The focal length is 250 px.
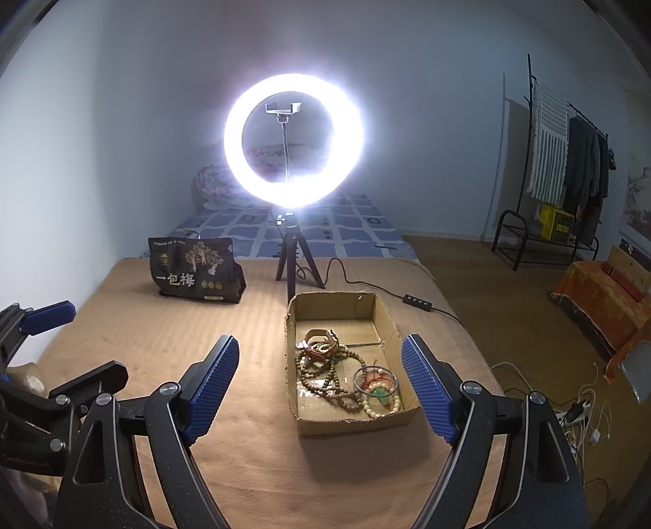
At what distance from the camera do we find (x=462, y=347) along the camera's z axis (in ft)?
1.390

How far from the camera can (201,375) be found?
82 millimetres

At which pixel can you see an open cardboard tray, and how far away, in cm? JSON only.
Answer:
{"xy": [353, 420], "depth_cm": 24.1}

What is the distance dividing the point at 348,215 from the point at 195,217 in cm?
76.9

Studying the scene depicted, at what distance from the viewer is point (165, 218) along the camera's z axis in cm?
92.8

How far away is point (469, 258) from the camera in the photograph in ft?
5.139

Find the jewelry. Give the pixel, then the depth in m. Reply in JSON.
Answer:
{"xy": [346, 374], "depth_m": 0.372}

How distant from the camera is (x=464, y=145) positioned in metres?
1.502

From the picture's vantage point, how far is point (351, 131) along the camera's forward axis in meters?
0.384

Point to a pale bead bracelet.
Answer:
(382, 405)

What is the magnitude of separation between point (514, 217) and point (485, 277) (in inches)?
30.54

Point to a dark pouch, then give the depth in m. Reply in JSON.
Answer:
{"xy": [195, 274], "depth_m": 0.514}

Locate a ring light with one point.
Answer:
(292,142)

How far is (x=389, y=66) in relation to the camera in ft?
4.059

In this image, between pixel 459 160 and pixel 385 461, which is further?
pixel 459 160

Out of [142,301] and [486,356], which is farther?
[486,356]

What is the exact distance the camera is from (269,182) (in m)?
0.461

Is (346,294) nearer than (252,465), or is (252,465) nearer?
(252,465)

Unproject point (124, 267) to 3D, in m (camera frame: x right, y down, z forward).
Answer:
(-0.623, -0.009, 0.618)

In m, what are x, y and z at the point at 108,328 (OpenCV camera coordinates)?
(-0.482, 0.132, 0.405)

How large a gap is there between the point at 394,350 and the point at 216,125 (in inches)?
63.30

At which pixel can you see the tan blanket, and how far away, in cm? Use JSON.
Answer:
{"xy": [252, 468], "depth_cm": 23.1}

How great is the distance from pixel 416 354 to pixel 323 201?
1.370 metres
